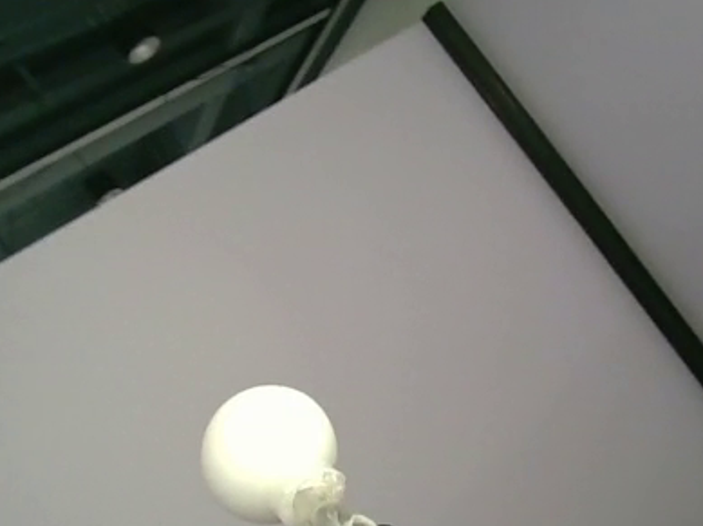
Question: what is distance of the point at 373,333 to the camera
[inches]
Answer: 34.2 inches

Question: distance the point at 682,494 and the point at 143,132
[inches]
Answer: 121.3 inches

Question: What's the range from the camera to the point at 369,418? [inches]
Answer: 32.6 inches

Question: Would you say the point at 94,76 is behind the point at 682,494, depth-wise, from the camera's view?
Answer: yep

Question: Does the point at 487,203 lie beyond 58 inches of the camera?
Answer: nope

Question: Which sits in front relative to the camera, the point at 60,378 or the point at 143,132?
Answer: the point at 60,378

